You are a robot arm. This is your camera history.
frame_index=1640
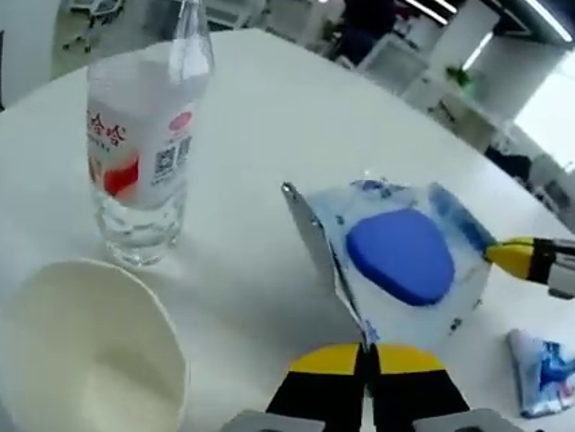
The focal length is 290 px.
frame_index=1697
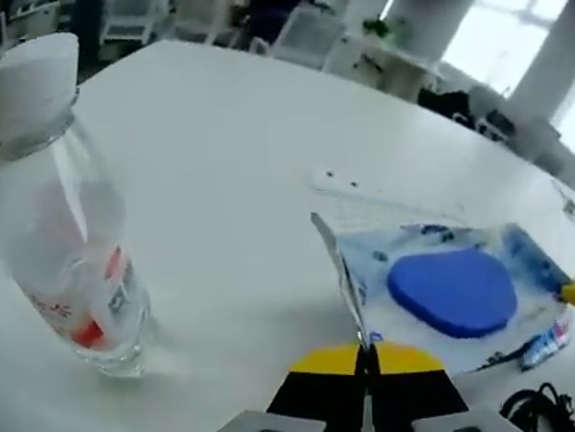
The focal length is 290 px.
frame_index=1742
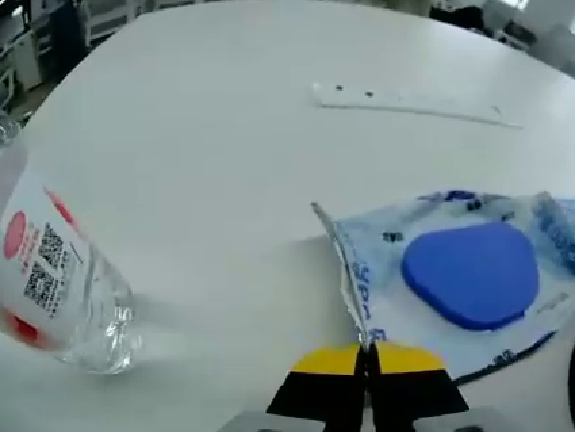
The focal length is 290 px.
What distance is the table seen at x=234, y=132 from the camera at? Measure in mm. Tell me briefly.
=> The camera is 240mm from the table seen at x=234, y=132.
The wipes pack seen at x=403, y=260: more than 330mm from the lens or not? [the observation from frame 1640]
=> No.
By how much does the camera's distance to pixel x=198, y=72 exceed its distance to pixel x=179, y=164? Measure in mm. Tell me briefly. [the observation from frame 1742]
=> It's 101mm deeper.
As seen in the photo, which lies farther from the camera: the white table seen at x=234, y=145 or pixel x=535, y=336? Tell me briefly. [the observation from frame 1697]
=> I think the white table seen at x=234, y=145.
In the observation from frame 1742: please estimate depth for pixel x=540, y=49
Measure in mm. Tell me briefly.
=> That's 1155mm.
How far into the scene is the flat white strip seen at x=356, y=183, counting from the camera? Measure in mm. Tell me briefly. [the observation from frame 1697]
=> Somewhere near 368mm.
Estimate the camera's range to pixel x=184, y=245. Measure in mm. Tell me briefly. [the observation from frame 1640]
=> That's 195mm.
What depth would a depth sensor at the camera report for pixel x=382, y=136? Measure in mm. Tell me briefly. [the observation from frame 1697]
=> Roughly 524mm from the viewpoint.
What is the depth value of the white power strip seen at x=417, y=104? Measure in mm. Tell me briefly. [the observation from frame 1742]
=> Estimated at 283mm.
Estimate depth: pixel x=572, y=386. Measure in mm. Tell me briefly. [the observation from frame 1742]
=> Its depth is about 92mm.
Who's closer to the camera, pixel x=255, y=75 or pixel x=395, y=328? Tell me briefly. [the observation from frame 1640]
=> The nearer one is pixel x=395, y=328.
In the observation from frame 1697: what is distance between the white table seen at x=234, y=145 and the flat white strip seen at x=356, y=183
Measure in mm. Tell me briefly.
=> My estimate is 167mm.
